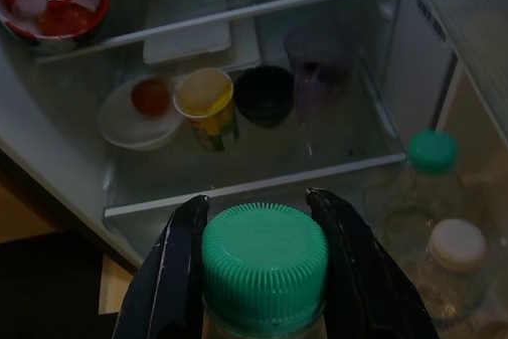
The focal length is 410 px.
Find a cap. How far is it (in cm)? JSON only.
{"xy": [457, 243], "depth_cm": 25.0}
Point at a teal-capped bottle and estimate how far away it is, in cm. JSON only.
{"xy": [265, 249], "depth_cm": 8.2}
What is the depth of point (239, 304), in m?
0.08
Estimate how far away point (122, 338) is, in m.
0.07
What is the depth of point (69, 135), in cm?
54.5
